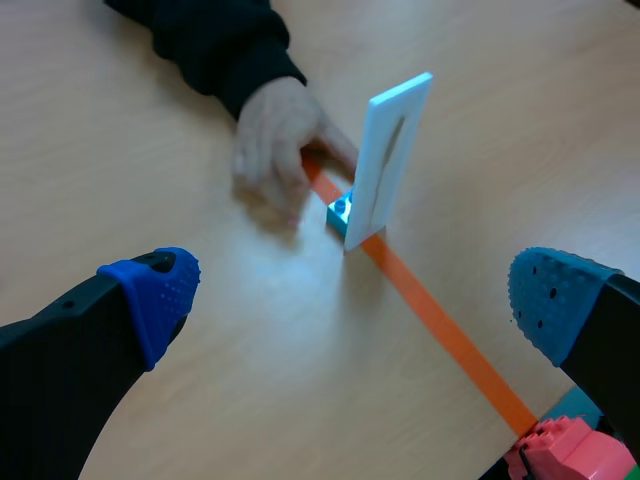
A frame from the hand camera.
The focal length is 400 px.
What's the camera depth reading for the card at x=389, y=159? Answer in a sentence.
Its depth is about 258 mm.

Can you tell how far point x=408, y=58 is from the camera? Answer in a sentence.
Point x=408, y=58 sits about 454 mm away.

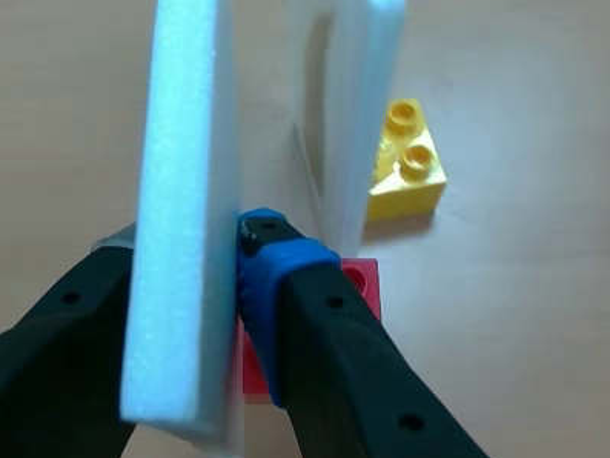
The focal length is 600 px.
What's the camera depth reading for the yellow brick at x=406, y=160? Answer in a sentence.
Its depth is about 184 mm.

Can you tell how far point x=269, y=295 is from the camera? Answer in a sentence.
Point x=269, y=295 sits about 103 mm away.

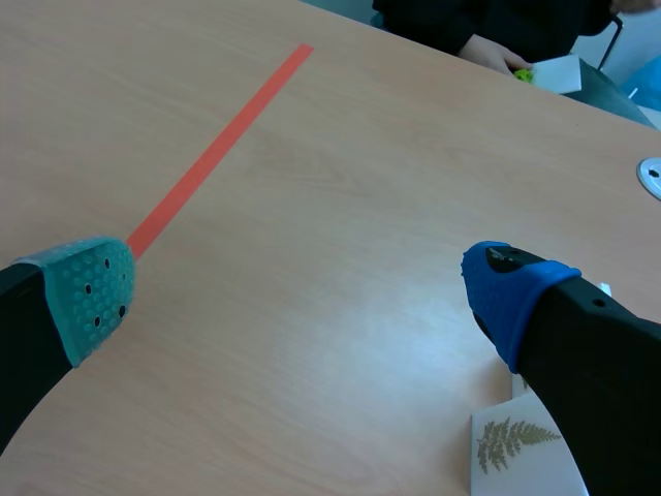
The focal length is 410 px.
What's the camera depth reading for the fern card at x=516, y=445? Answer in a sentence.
Its depth is about 245 mm.

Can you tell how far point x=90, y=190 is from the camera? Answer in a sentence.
Point x=90, y=190 sits about 371 mm away.

